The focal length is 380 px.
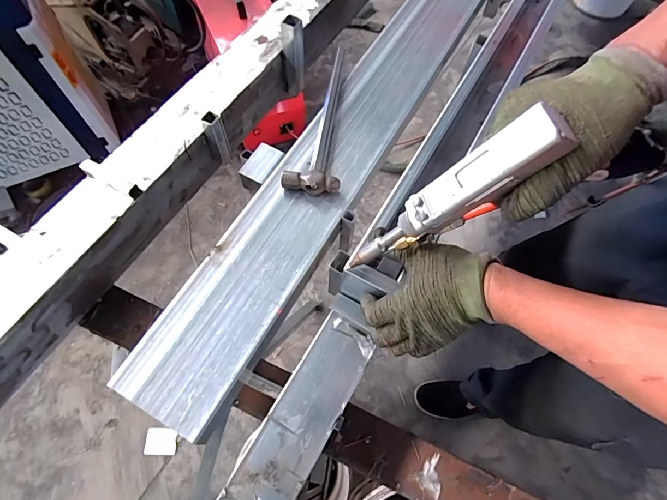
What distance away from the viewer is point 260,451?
1.465ft

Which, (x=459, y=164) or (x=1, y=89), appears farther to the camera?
(x=1, y=89)

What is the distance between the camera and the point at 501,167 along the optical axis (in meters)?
0.294

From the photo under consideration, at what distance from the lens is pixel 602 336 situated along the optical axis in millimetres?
297

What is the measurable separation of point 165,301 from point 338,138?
83.5cm

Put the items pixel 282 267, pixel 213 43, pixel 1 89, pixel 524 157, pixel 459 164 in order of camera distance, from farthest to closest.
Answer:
pixel 213 43, pixel 1 89, pixel 282 267, pixel 459 164, pixel 524 157

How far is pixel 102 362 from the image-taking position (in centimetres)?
116.0

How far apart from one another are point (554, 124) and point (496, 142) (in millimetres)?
41

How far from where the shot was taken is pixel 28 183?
131.7 cm

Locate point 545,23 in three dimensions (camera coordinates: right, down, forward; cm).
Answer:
(35.3, -37.8, 65.5)

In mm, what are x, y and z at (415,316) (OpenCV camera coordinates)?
(87, 71, 408)

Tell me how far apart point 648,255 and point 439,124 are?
0.318 meters

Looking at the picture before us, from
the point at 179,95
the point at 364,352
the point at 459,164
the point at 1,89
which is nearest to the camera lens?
the point at 459,164

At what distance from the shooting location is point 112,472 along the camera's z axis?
40.50 inches

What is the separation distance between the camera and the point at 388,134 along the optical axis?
0.712 metres

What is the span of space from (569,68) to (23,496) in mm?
2524

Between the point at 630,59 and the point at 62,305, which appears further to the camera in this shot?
the point at 62,305

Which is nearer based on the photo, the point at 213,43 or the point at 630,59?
the point at 630,59

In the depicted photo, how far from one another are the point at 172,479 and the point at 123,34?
1.459 meters

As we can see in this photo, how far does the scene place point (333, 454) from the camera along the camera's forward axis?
53.7 cm

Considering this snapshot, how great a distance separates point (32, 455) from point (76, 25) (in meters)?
1.429

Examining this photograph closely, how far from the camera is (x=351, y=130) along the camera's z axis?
709 millimetres

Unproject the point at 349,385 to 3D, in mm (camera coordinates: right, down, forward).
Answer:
(20, 176, 489)
